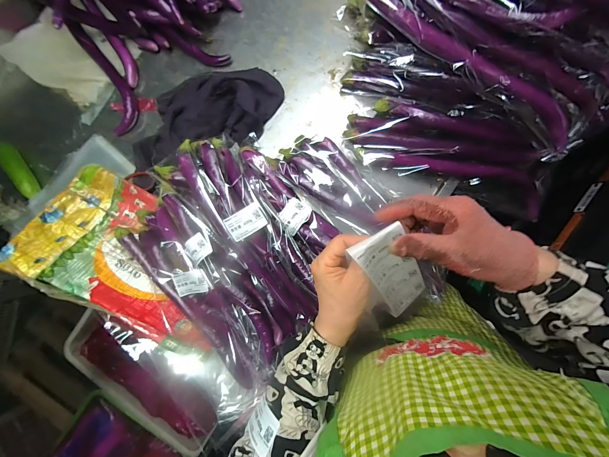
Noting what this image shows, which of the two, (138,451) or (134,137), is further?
(138,451)

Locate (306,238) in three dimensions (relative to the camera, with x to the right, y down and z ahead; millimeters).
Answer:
(3, 17, 434)

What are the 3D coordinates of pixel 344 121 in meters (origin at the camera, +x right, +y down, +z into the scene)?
(0.077, -0.208, 0.504)

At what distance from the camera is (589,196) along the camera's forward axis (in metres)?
0.555

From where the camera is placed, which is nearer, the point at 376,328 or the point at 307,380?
the point at 307,380

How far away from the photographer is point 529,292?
24.4cm

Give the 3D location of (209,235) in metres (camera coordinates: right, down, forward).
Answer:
(-0.153, 0.012, 0.421)

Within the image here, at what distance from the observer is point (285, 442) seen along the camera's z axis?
10.98 inches

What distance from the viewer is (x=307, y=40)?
1.681 feet

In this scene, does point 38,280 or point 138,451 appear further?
point 138,451

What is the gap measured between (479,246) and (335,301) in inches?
5.84

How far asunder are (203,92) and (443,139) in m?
0.440

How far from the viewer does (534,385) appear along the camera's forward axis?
0.203m

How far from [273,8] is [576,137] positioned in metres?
0.564

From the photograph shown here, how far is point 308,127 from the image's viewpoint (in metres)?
0.513

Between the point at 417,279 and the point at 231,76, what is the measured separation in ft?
1.502

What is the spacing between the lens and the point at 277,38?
51.7 centimetres

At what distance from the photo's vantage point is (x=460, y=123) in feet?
1.424

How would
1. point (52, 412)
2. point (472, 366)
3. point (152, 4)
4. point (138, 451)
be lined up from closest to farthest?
point (472, 366), point (152, 4), point (138, 451), point (52, 412)

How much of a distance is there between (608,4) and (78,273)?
0.807 meters

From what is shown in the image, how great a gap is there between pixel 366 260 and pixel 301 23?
504 mm

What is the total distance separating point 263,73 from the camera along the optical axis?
0.488m

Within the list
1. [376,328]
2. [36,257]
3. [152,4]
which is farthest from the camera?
[152,4]
